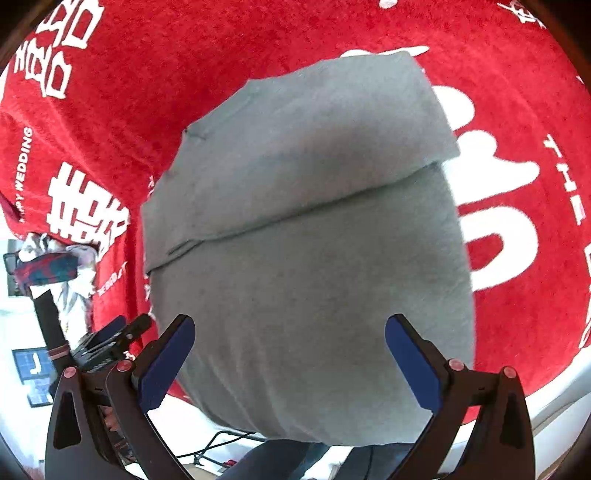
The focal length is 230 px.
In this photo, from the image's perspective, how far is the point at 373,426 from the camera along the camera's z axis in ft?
0.465

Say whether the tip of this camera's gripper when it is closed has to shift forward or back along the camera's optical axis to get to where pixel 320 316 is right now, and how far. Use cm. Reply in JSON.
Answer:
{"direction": "forward", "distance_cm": 4.9}

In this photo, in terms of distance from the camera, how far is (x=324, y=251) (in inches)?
7.24

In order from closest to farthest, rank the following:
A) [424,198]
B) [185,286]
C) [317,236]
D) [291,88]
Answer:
[424,198]
[317,236]
[291,88]
[185,286]

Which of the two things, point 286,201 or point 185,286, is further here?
point 185,286

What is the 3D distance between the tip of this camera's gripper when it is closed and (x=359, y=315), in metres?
0.063

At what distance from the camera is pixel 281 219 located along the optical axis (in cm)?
20.6

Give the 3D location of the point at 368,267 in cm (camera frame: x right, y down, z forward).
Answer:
(5.8, 1.2, 16.5)

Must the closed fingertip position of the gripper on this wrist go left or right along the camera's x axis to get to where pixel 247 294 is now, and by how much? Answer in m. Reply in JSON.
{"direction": "left", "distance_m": 0.043}

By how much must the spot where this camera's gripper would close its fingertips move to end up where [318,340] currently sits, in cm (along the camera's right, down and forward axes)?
(2.2, 3.6, 4.7)

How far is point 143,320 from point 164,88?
32.0 cm

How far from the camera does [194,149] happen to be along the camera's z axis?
312mm

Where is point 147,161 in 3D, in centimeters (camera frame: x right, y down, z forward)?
(-28.8, -18.1, 36.9)

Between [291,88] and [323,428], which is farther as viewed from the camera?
[291,88]

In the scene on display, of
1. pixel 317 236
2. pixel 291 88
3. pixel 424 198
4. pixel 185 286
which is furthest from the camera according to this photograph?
pixel 185 286

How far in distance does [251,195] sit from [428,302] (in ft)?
0.611

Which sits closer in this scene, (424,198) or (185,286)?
(424,198)

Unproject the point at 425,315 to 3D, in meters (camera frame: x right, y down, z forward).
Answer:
(0.097, 0.046, 0.139)

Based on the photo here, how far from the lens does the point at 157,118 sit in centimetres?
27.9

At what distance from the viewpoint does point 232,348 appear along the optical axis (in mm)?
222

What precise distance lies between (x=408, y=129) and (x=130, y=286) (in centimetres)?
62.4

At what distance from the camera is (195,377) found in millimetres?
262

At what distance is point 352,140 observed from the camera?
181mm

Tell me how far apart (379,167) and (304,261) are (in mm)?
101

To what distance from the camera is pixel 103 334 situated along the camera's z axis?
224mm

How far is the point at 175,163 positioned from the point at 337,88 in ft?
0.957

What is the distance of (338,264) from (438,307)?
0.279 feet
